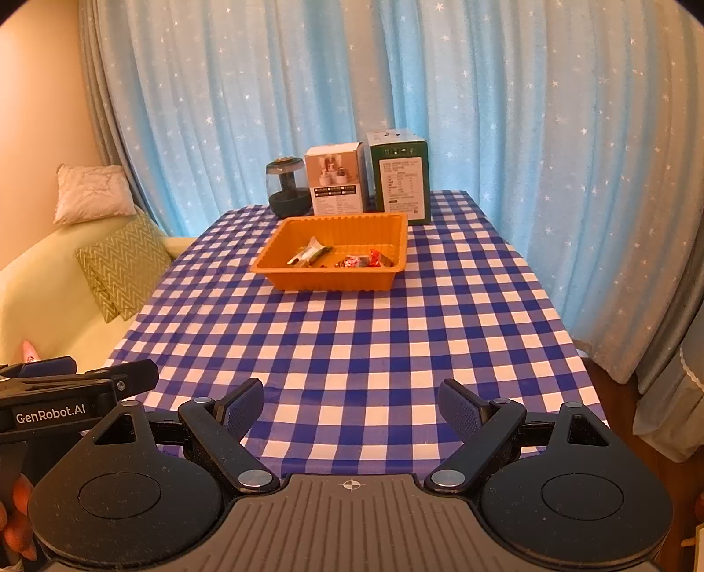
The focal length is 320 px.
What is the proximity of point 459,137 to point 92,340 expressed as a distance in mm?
1608

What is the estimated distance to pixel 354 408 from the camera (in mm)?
393

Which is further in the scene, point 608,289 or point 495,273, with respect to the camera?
point 608,289

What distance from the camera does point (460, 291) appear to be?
55.0 cm

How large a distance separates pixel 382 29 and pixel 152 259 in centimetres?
132.6

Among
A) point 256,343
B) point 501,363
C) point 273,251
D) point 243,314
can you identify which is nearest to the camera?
point 501,363

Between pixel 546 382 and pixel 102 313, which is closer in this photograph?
pixel 546 382

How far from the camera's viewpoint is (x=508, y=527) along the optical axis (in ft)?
0.13

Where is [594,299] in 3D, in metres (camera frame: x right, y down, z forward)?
(0.971, -0.022, 1.057)

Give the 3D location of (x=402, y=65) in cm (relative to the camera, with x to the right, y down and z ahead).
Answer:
(16.2, -74.4, 82.1)

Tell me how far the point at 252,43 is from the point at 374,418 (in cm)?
120.8

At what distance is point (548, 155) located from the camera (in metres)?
0.80

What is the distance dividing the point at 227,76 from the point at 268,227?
27.01 inches

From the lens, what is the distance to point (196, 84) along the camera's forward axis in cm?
99.6

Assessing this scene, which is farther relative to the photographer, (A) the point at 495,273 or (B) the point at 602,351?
(B) the point at 602,351

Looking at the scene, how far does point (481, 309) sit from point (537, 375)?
0.506ft

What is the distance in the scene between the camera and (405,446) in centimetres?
34.0

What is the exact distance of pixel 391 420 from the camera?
37.2 cm

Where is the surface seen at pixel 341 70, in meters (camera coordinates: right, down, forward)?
(-0.031, -0.788, 0.907)

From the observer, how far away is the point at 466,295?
1.768 ft

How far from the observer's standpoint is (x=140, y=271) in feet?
4.16

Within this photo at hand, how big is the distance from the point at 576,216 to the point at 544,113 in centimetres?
34.3

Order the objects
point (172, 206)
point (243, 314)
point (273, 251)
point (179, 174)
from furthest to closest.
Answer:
point (172, 206)
point (179, 174)
point (273, 251)
point (243, 314)
